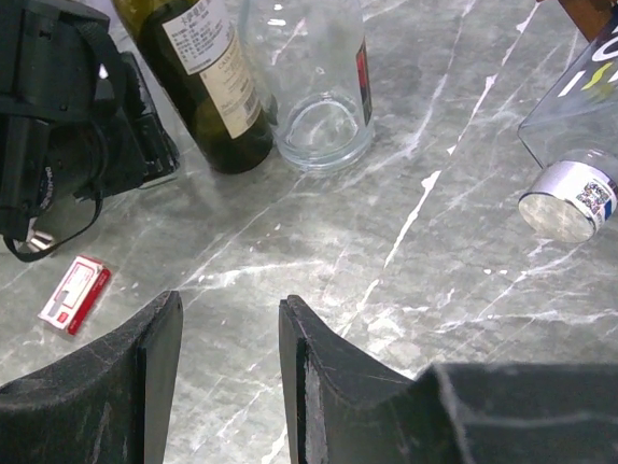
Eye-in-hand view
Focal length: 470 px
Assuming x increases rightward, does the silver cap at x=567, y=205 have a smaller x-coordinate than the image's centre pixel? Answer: No.
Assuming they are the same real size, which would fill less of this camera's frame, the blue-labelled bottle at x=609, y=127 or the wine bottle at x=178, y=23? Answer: The wine bottle.
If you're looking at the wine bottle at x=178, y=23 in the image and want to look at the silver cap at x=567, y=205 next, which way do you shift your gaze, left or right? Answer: Right.
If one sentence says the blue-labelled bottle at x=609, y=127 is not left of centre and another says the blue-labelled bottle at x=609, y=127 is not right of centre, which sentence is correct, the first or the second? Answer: The first.
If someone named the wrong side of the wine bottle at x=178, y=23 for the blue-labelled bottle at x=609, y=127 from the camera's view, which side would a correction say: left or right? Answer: Right.
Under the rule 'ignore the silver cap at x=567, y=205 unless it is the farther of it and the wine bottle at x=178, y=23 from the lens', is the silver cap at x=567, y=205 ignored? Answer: Yes.
